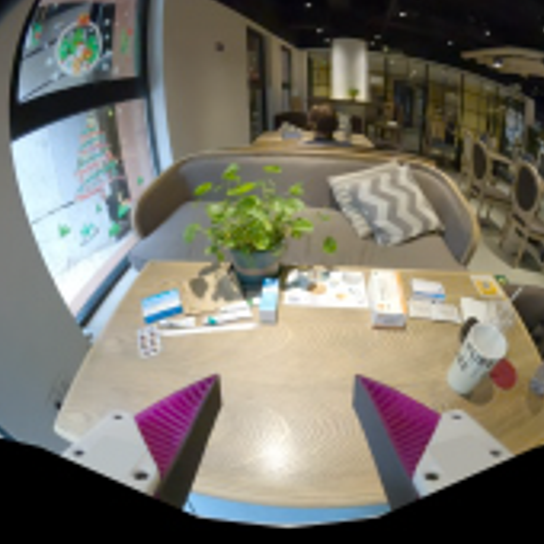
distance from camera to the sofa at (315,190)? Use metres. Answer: 1.59 m
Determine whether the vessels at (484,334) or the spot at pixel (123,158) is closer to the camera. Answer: The vessels at (484,334)
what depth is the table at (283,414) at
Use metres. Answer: 0.46 m
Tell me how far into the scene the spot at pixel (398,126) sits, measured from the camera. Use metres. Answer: 4.18 m
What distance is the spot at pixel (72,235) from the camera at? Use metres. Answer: 1.13 m
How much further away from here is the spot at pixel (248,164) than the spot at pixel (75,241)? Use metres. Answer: 0.45 m
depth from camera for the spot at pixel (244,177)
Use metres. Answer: 1.63 m
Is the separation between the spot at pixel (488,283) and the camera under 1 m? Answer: Yes
